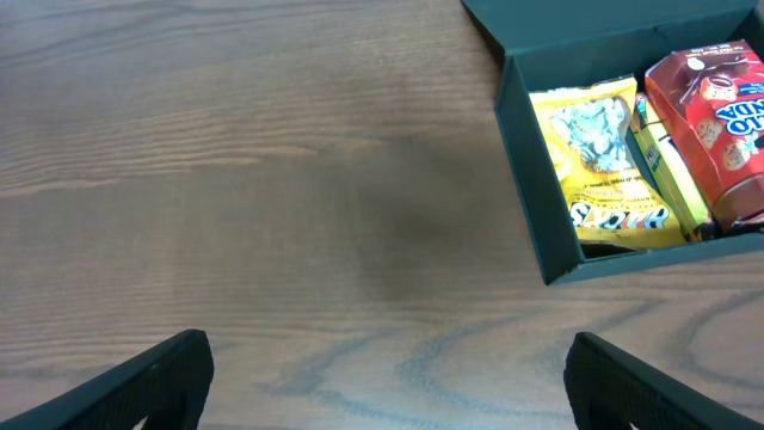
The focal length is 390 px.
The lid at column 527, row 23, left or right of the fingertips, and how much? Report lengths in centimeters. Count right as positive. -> 12.8
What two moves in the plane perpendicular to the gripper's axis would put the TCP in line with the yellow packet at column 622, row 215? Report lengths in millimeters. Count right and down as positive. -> 187, 61
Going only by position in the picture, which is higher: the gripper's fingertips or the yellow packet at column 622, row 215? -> the yellow packet at column 622, row 215
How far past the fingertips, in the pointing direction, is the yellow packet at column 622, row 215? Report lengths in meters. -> 0.203
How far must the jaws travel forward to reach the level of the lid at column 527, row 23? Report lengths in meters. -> 0.318
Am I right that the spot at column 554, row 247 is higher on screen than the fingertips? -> yes
